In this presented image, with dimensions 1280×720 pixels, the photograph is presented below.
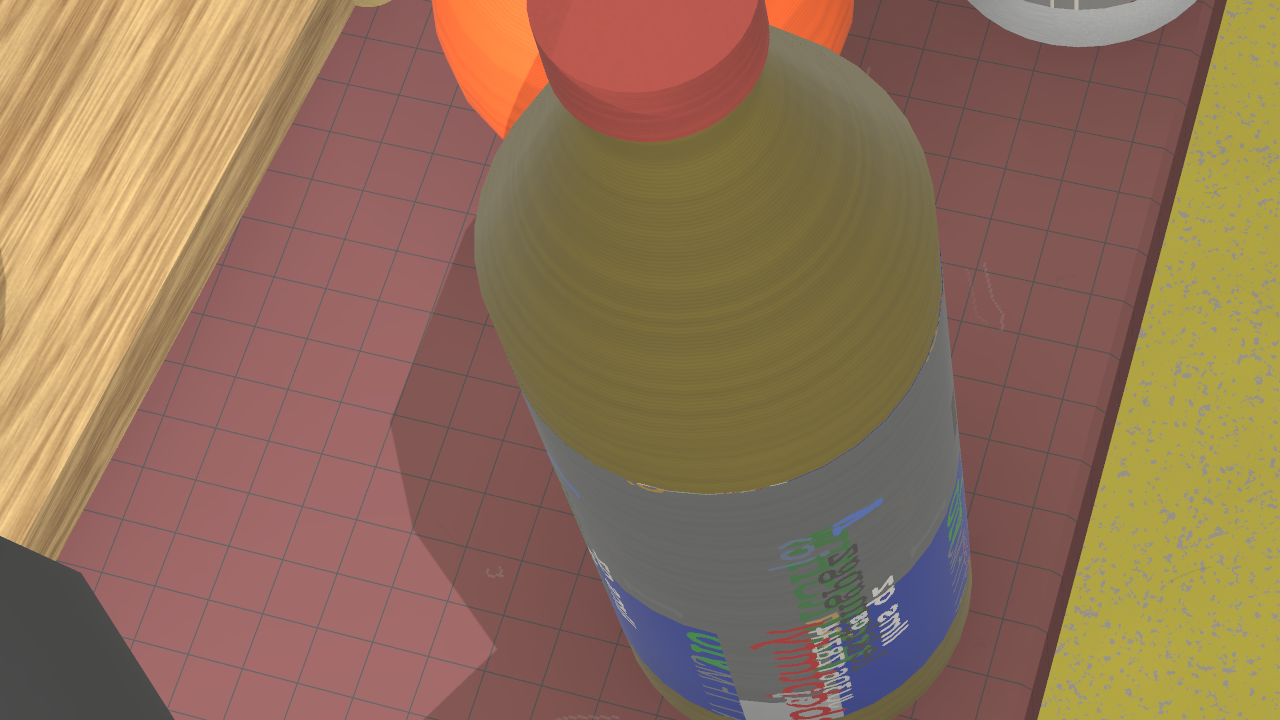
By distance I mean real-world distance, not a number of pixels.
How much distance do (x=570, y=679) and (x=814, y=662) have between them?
7.1cm

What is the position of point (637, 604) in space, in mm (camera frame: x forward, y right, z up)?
(510, 0, -42)

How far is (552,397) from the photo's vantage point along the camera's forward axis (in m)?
0.431

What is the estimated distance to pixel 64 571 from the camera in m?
0.217

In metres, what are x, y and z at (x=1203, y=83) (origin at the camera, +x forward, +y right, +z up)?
(0.633, 0.120, 0.059)

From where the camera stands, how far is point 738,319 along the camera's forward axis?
0.410 metres

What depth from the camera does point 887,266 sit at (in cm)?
42.1

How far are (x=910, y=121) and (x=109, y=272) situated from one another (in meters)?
0.166

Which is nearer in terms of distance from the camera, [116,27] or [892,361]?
[892,361]

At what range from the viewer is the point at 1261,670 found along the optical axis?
1.275m

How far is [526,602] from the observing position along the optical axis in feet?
1.900

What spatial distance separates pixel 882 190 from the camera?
420 mm

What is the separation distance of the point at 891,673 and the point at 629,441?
125mm

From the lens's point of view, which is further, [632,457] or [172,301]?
[172,301]

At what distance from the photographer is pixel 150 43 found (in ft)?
2.048

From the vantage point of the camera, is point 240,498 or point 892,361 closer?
point 892,361

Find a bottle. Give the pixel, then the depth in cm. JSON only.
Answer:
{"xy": [736, 354], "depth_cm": 41.4}

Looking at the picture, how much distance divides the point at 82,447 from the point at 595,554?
133 millimetres
